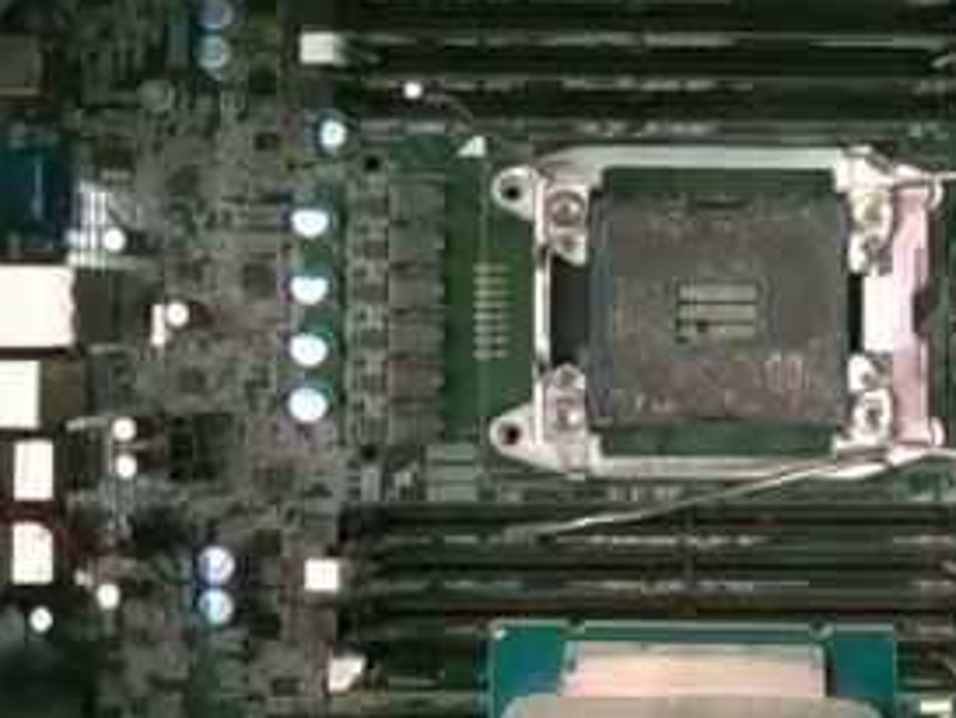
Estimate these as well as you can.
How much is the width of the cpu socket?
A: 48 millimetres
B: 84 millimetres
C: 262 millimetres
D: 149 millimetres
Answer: B: 84 millimetres
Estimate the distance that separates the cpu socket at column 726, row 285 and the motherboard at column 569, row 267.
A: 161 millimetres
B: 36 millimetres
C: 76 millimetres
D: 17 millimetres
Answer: B: 36 millimetres
